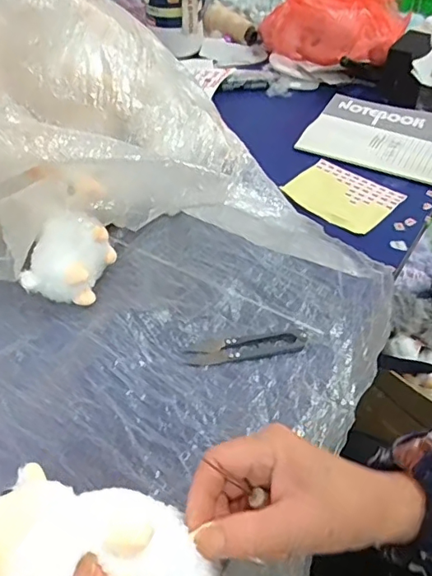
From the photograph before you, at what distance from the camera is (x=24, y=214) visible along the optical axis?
44.2 centimetres

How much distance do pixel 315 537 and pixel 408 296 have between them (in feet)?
2.081

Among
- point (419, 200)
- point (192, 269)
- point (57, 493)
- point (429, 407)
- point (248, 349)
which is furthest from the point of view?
point (429, 407)

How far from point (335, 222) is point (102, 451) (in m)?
0.335

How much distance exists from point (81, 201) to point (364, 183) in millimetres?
334

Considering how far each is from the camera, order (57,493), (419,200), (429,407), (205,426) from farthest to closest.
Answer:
(429,407) > (419,200) > (205,426) > (57,493)

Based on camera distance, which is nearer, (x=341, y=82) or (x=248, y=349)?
(x=248, y=349)

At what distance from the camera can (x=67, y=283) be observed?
1.476 ft

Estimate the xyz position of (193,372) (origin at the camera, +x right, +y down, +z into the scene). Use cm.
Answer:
(-1.8, 6.9, 42.2)

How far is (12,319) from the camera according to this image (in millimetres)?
465

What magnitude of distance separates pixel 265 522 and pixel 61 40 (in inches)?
15.62

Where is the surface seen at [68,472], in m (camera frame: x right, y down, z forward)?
(-0.103, 0.129, 0.364)

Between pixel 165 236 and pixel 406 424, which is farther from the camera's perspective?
pixel 406 424

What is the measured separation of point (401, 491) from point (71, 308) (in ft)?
1.029

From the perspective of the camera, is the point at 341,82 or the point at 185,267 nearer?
the point at 185,267

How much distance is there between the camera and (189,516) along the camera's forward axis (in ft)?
0.901

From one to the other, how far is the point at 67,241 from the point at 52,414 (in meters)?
0.145

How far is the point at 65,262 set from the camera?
442mm

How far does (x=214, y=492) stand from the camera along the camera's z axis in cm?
27.7

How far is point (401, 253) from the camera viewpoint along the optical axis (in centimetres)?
51.7

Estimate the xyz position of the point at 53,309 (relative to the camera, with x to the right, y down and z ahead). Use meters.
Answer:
(-0.147, 0.019, 0.473)

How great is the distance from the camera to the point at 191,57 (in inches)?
33.84

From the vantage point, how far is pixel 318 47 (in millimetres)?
788
